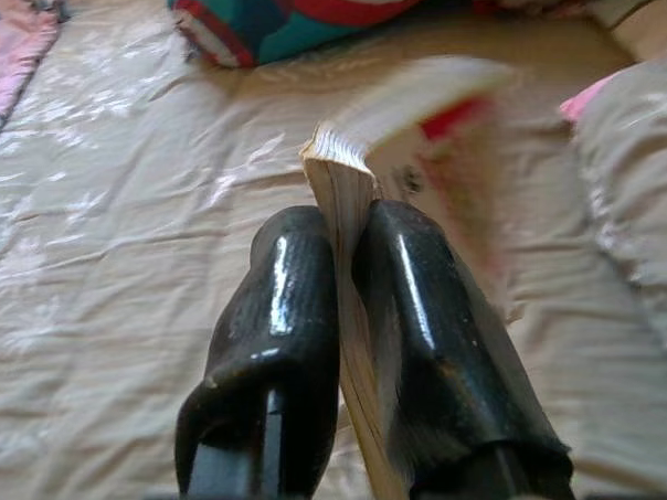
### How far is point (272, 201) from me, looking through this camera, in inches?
20 inches

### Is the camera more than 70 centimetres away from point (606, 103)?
no

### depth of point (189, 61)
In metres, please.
0.73 metres

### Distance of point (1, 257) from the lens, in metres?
0.51 metres

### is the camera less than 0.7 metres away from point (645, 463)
yes

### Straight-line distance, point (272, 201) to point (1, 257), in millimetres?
325 millimetres

